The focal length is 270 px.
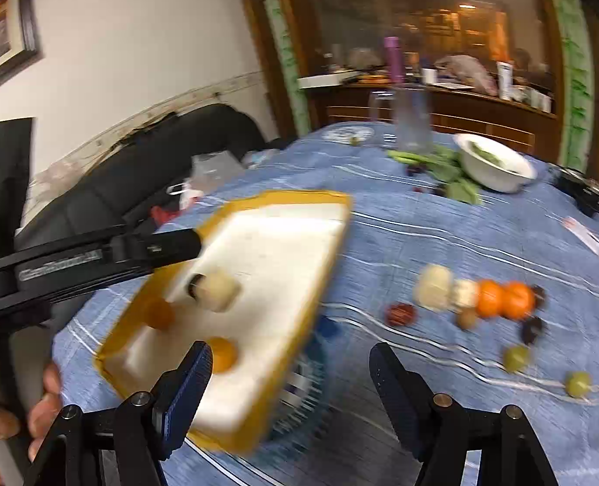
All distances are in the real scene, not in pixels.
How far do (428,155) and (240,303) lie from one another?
1.388 feet

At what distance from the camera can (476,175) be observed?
352 mm

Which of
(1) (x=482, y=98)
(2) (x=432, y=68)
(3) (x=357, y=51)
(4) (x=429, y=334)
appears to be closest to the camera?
(4) (x=429, y=334)

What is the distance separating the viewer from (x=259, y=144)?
138.7 cm

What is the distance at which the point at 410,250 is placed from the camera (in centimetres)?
28.0

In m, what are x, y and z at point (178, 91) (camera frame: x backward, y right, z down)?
(-1.181, -0.637, -0.846)

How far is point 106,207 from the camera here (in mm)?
829

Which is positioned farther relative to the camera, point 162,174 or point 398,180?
point 162,174

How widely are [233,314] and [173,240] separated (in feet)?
0.461

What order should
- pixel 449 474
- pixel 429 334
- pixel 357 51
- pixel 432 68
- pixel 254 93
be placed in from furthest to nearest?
pixel 254 93 > pixel 357 51 > pixel 432 68 > pixel 429 334 > pixel 449 474

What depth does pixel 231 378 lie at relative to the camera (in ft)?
0.642

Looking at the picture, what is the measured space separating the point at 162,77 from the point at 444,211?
145.2cm

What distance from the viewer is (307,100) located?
4.294 feet

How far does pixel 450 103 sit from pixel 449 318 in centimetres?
103.3

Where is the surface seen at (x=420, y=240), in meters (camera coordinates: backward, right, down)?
(-0.289, 0.141, -0.006)

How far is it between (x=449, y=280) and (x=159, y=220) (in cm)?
76.0

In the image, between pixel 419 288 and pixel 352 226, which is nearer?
pixel 419 288

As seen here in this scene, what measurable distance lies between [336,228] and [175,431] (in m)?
0.294

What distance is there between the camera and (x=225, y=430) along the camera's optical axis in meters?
0.158

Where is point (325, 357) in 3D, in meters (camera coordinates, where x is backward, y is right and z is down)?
(-0.200, 0.022, 0.092)

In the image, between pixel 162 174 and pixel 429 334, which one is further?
pixel 162 174

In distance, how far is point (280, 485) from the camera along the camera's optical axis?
0.122m

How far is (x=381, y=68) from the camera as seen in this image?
3.619 feet
